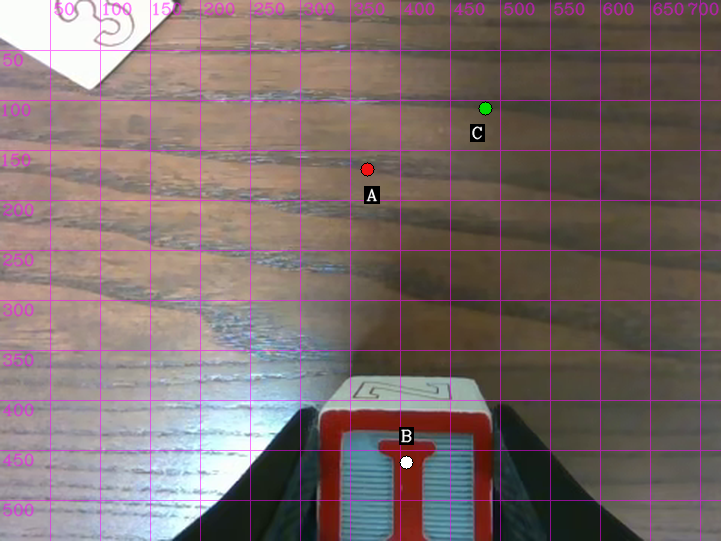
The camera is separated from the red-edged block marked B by 3.1 inches.
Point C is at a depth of 4.4 inches.
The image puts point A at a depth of 4.5 inches.
